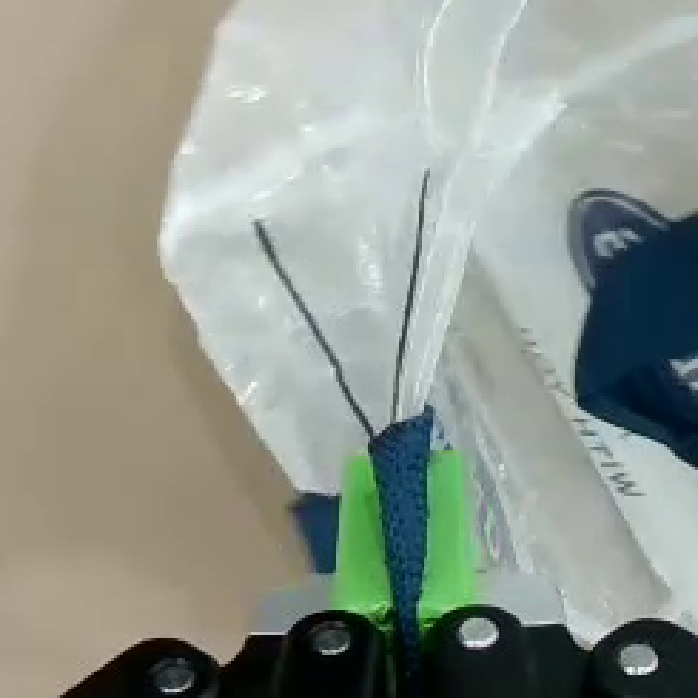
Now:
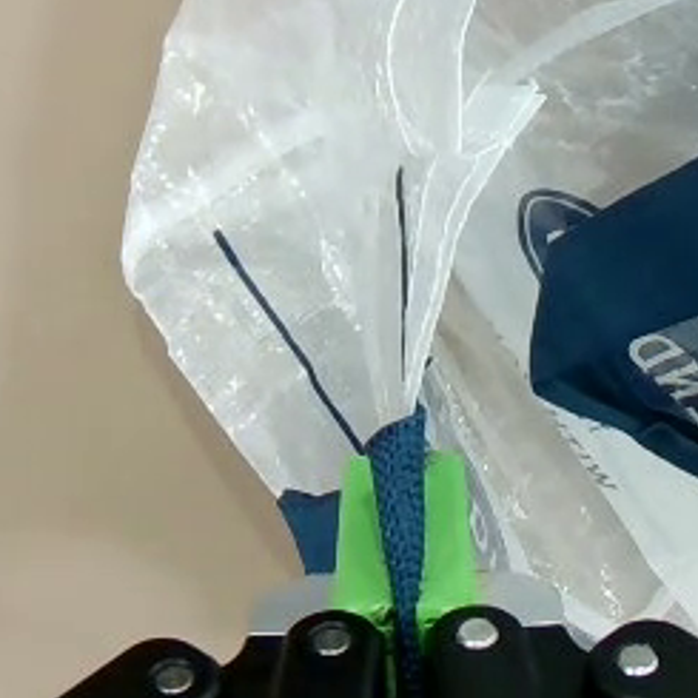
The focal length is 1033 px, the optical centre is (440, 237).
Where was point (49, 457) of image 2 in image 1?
[71, 459]
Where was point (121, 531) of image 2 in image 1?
[139, 535]
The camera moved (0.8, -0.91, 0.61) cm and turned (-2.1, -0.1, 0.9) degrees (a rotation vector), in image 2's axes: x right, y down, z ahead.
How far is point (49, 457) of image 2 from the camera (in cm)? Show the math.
Same point in image 1: (71, 459)
Lens distortion: too large to triangulate
Depth ≈ 33.0 cm
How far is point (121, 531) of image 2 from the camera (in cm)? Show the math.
Same point in image 1: (139, 535)
Lens distortion: too large to triangulate
Depth ≈ 33.8 cm
